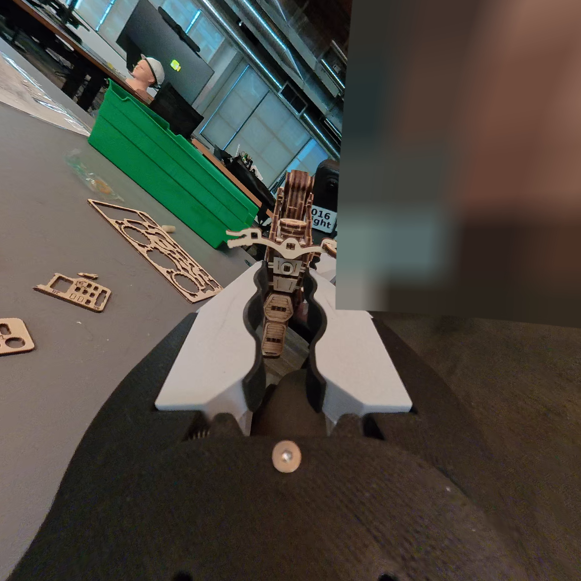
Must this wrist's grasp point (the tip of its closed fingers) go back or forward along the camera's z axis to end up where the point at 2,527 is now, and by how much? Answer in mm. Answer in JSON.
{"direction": "back", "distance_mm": 67}

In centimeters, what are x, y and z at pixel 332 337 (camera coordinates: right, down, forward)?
(1.5, 1.6, 8.5)

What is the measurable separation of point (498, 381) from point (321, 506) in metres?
0.191

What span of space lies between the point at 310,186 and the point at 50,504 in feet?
0.591

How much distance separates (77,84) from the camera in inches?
85.36

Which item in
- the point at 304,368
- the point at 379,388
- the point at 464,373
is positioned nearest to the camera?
the point at 379,388

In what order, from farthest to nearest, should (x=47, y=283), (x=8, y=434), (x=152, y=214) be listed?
(x=152, y=214) > (x=47, y=283) > (x=8, y=434)

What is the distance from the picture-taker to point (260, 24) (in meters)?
3.878

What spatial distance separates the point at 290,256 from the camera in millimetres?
127

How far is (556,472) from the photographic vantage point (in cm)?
12.5

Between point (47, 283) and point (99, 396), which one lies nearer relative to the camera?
point (99, 396)

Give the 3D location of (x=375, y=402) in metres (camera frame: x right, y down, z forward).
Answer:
(0.023, 0.030, 0.064)

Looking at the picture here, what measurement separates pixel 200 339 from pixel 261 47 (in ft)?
22.133

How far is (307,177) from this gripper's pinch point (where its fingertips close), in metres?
0.052

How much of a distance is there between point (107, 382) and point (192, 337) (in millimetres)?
106

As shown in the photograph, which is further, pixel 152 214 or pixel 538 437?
pixel 152 214

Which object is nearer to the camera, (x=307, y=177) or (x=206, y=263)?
(x=307, y=177)

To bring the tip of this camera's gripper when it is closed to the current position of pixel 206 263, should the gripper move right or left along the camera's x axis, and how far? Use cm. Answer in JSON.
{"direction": "left", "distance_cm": 13.4}

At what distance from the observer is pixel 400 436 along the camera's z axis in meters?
0.058

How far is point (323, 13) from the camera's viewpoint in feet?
11.006

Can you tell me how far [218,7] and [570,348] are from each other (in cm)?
725.2

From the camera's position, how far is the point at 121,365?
160 millimetres

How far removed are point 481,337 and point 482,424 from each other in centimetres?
6.7

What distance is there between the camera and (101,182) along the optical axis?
0.323 meters

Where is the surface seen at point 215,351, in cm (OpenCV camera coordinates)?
(-2.4, 2.0, 7.9)

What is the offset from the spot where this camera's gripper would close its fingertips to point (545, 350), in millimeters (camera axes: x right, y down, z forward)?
(170, 54, 9)

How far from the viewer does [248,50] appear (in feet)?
15.934
